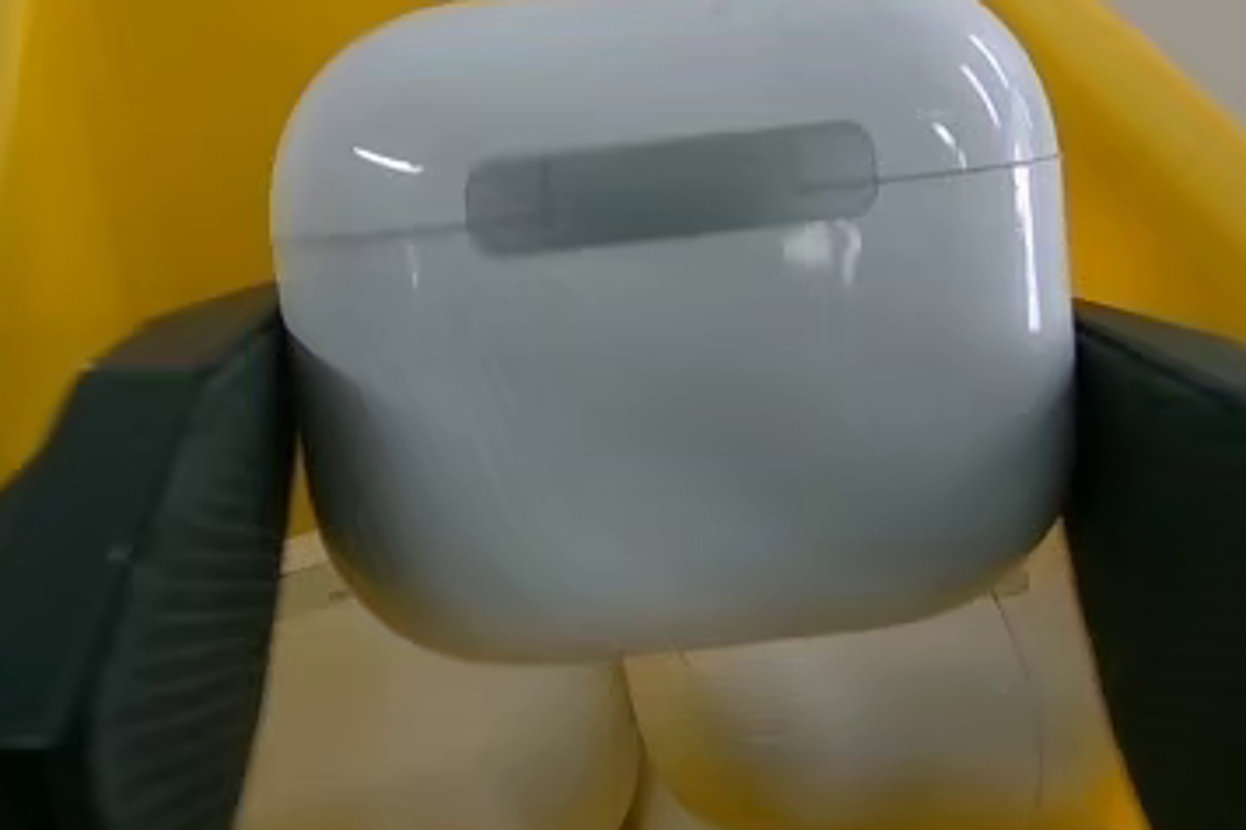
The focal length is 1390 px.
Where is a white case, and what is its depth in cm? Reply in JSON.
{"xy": [677, 288], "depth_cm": 8.9}
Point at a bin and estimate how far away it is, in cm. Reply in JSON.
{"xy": [8, 218], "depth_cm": 12.9}
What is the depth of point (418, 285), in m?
0.09
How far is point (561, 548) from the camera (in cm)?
9.0
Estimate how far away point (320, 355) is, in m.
0.09
